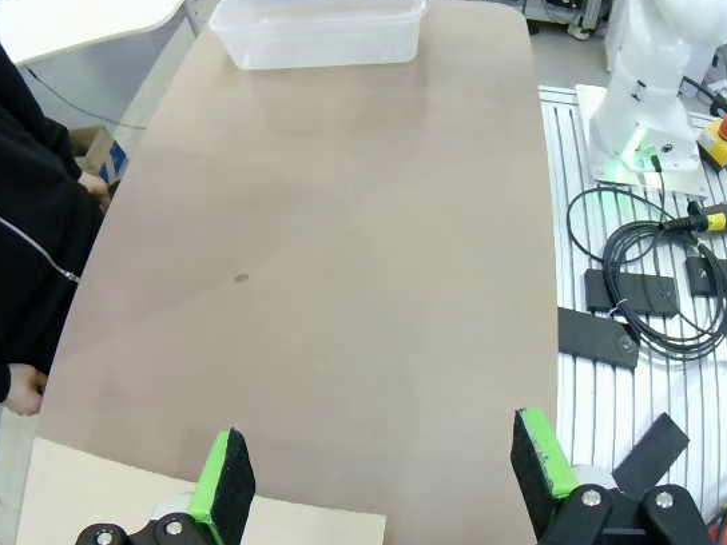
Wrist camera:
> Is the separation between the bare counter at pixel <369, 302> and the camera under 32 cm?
no
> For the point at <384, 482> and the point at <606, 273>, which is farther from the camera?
the point at <606, 273>
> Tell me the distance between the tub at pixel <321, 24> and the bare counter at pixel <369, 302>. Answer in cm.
roughly 39.8 cm
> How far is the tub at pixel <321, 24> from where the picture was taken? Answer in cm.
roughly 61.8 cm
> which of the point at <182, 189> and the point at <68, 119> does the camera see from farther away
the point at <68, 119>
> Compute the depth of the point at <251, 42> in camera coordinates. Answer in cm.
roughly 65.5 cm
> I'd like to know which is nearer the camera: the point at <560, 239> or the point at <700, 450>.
the point at <700, 450>
